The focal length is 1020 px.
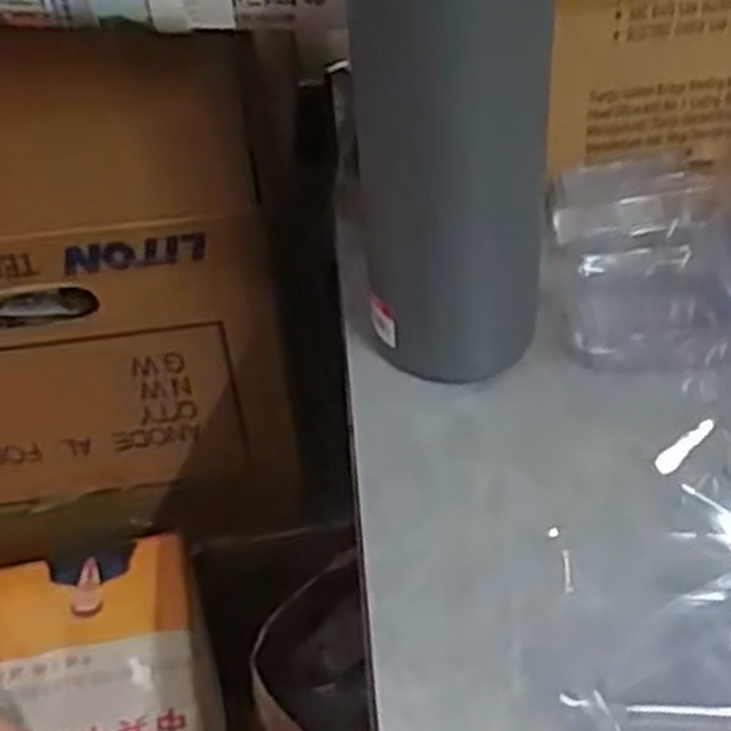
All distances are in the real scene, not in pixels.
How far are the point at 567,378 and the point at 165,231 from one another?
0.286m

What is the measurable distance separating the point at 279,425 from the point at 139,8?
387 millimetres

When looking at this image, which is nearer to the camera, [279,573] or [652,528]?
[652,528]

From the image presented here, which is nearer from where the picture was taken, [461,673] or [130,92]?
[461,673]

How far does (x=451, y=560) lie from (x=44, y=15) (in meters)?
0.302

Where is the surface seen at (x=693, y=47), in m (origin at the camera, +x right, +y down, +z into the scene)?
(0.171, -0.167, 0.508)

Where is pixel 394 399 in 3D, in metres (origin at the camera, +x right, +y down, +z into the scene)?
(0.015, 0.016, 0.497)

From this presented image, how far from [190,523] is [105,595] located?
0.102 m

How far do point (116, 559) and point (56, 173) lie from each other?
322mm

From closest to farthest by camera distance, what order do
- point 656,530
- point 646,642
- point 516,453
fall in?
point 646,642, point 656,530, point 516,453

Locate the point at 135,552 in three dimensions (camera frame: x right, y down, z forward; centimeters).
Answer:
(-16.4, 13.6, 78.8)

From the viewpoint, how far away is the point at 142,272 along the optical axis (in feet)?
2.215

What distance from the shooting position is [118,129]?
1.952 feet

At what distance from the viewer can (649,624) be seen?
1.237 feet

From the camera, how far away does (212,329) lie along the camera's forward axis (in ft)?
2.351

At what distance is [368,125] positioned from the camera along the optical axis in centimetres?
49.2

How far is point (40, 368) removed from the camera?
28.33 inches

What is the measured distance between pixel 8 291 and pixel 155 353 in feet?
0.329

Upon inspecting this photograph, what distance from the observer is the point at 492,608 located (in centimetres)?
40.9

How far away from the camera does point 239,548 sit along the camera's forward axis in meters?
0.869

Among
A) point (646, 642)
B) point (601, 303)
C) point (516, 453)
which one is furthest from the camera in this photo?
point (601, 303)

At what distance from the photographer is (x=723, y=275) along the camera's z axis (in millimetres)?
536

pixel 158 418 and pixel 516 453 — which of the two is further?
pixel 158 418
